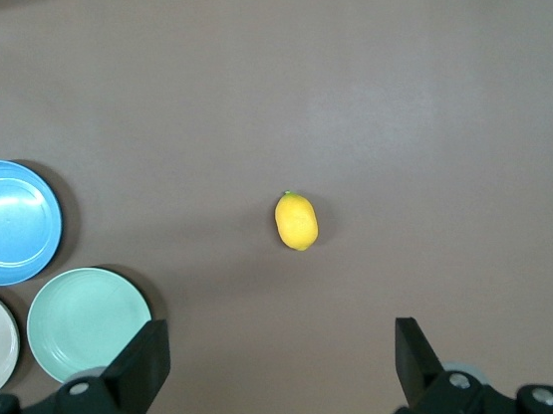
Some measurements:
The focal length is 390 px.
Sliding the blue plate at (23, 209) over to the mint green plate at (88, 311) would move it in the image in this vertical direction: down.
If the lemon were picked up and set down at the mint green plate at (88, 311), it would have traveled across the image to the left.
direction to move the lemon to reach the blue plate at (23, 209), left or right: left
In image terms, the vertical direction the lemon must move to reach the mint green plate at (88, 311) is down.
